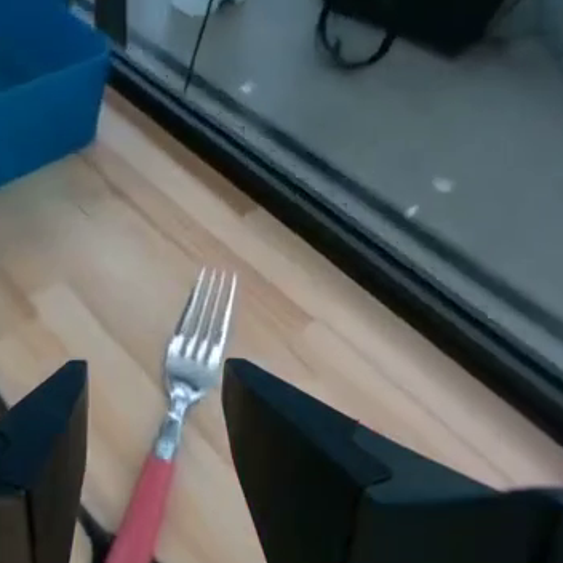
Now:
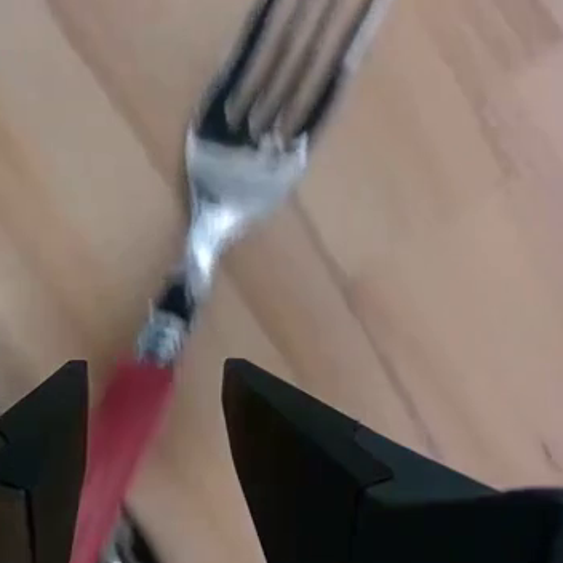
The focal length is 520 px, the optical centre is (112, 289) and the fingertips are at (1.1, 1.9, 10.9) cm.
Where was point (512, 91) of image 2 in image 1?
[300, 339]
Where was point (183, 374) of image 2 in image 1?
[178, 472]
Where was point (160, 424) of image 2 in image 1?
[171, 497]
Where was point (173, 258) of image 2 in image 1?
[163, 417]
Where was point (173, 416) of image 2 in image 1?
[177, 496]
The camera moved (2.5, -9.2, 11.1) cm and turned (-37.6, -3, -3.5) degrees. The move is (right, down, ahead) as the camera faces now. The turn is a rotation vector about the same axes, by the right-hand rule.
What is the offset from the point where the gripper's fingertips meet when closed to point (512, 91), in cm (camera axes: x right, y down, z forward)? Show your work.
In image 1: (300, 339)
Lens distortion: small
Without the rotation = (300, 339) rotated by (37.6, 3, 3.5) degrees = (375, -24)
Shift in x = 375 - 512 = -137 px
Pixels from centre = 375 - 112 = 263 px
Depth = (focal length · move right - pixels from centre · move ahead) / shift = (520 · 2.5 - 263 · 11.1) / (-137) = (1300 - 2919.3) / (-137) = -1619.3 / (-137) = 11.8 cm
Right of the camera = (x - centre x) · depth / focal length = (512 - 112) · 11.8 / 520 = 9.1 cm
Down from the camera = (y - centre y) · depth / focal length = (91 - 289) · 11.8 / 520 = -4.5 cm
Offset = (right, down, depth) - fingertips = (9.1, -4.5, 11.8) - (1.1, 1.9, 10.9) = (8.0, -6.4, 0.9) cm
Between the fingers? no
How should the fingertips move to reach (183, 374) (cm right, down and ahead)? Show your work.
In image 1: (178, 472)
Lens distortion: small
Without the rotation = (178, 472) rotated by (37.6, 3, 3.5) degrees = (206, 123)
Shift in y = 123 - 374 = -251 px
Pixels from centre = 123 - 289 = -166 px
Depth = (focal length · move down - pixels from centre · move ahead) / shift = (520 · (-9.2) - (-166) · 11.1) / (-251) = (-4784 - (-1842.6)) / (-251) = -2941.4 / (-251) = 11.7 cm
Right of the camera = (x - centre x) · depth / focal length = (183 - 112) · 11.7 / 520 = 1.6 cm
Down from the camera = (y - centre y) · depth / focal length = (374 - 289) · 11.7 / 520 = 1.9 cm
Offset = (right, down, depth) - fingertips = (1.6, 1.9, 11.7) - (1.1, 1.9, 10.9) = (0.5, 0.0, 0.8) cm
Between the fingers? maybe
